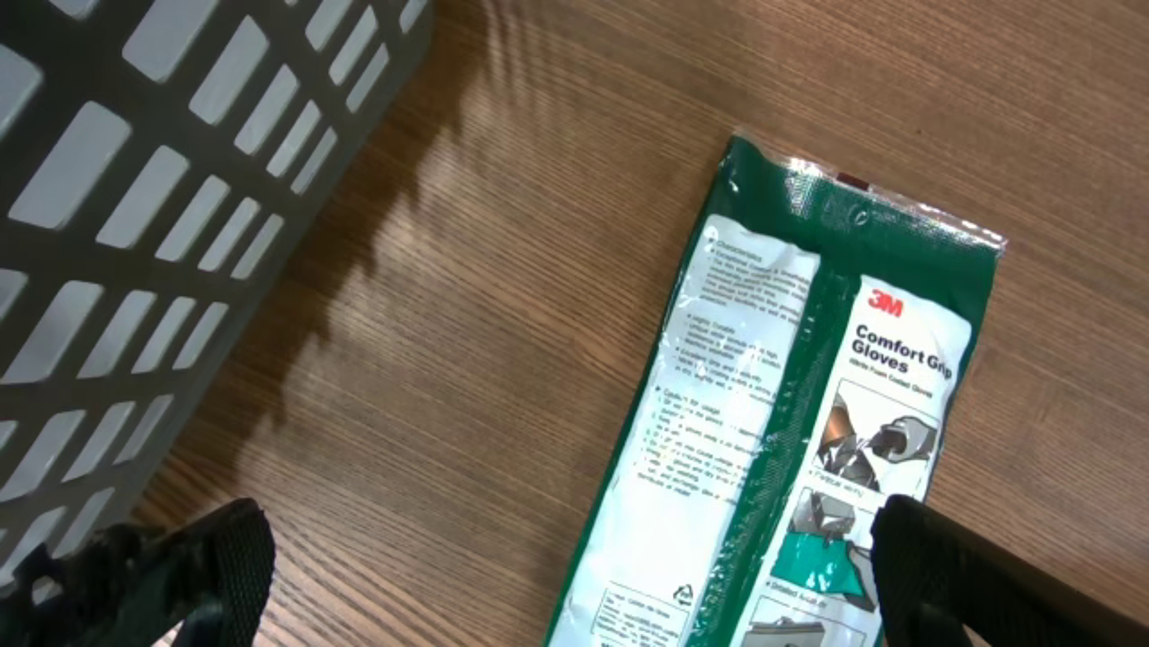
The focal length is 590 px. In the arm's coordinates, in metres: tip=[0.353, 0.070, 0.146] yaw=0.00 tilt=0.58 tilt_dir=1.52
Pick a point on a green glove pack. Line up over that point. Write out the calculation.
Green glove pack: at (812, 353)
Spot straight below the gripper: (562, 447)
Offset right in the picture ~ 0.104 m
Offset up in the picture ~ 0.041 m
Picture right, in the arm's axes = (cos(yaw), sin(yaw)) = (cos(0.00), sin(0.00)) = (1.000, 0.000)
Picture up, in the arm's axes = (-sin(yaw), cos(yaw)) = (0.000, 1.000)
Move = offset right * picture right + offset up * picture up = 0.104 * (1.000, 0.000) + 0.041 * (0.000, 1.000) = (0.104, 0.041) m
Target = tip + move = (0.353, 0.070) + (0.104, 0.041) = (0.457, 0.111) m
Distance to move = sqrt(0.104**2 + 0.041**2) = 0.112 m
Lined up before moving (within 0.02 m)? 0.112 >= 0.02, so no
